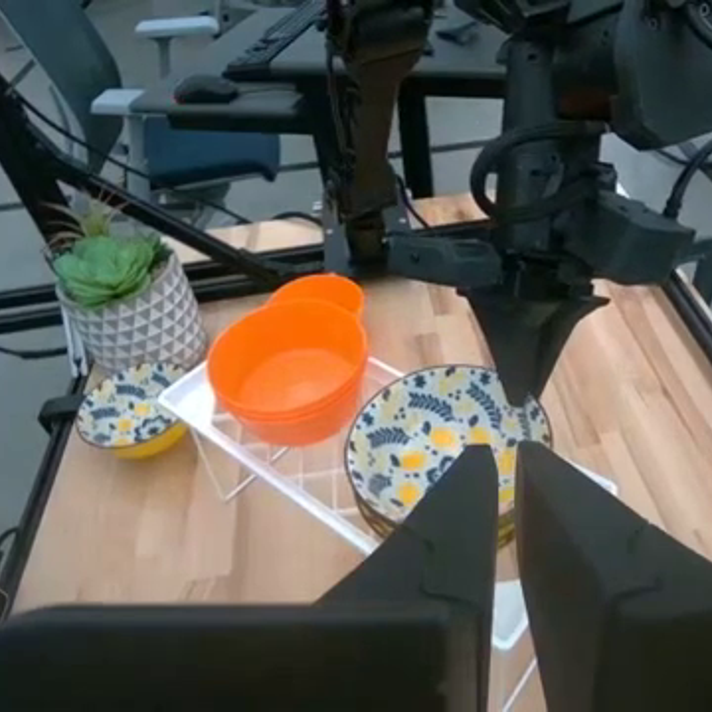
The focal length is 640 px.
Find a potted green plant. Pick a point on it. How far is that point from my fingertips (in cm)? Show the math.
Where the fingertips would meet: pixel (506, 469), depth ≈ 10.9 cm
Potted green plant: pixel (123, 287), depth ≈ 67.4 cm
Ahead = object depth − fingertip depth = 67.4 − 10.9 = 56.5 cm
Right of the fingertips ≈ -34.8 cm
Down from the fingertips ≈ -9.5 cm
Total distance = √(ahead² + right² + down²) = √(56.5² + (-34.8)² + (-9.5)²) = 67.0 cm
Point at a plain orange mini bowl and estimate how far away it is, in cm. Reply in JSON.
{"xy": [289, 353], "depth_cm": 53.1}
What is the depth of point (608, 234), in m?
0.332
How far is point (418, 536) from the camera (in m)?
0.071
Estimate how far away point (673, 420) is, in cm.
66.8
